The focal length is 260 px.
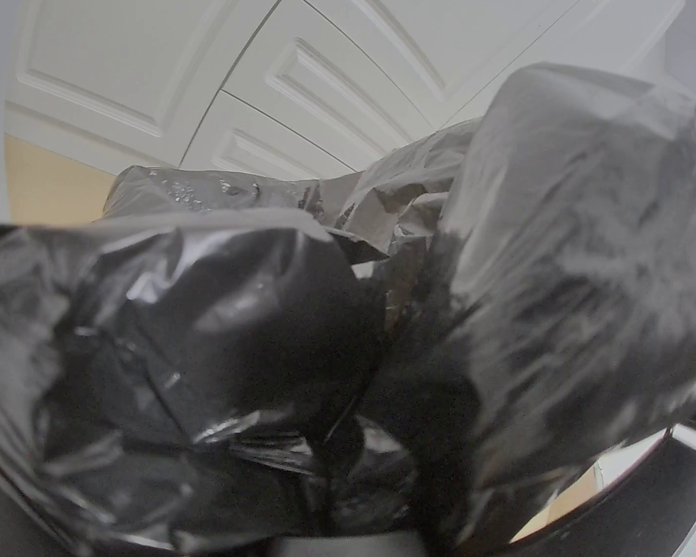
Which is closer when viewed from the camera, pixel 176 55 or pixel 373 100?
pixel 176 55

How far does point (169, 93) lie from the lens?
270 mm

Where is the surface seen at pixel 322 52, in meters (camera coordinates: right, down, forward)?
(-0.030, -0.339, 0.294)

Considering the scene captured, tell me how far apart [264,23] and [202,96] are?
149mm

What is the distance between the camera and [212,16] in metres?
0.20

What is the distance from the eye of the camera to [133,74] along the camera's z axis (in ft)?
0.72

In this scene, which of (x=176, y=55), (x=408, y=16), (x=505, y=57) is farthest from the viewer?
(x=505, y=57)

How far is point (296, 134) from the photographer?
0.41 metres

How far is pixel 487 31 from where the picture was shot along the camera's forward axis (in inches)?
12.00

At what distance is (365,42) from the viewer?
29.5cm

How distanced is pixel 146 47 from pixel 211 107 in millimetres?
140

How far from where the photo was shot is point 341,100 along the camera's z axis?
0.37 m

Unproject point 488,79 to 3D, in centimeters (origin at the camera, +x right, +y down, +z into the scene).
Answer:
(30.5, -39.1, 39.7)

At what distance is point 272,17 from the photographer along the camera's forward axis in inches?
9.03

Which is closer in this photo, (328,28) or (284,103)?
(328,28)

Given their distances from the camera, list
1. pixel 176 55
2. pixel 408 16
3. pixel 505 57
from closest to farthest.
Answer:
pixel 176 55 < pixel 408 16 < pixel 505 57

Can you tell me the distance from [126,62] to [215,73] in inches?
5.59

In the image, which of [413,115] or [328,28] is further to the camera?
[413,115]

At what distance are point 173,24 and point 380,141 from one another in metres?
0.42

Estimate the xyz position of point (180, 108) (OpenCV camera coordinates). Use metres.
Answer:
(-0.265, -0.266, 0.297)

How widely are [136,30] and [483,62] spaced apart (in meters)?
0.60

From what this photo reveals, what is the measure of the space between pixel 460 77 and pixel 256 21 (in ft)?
1.25

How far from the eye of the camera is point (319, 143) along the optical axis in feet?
1.43
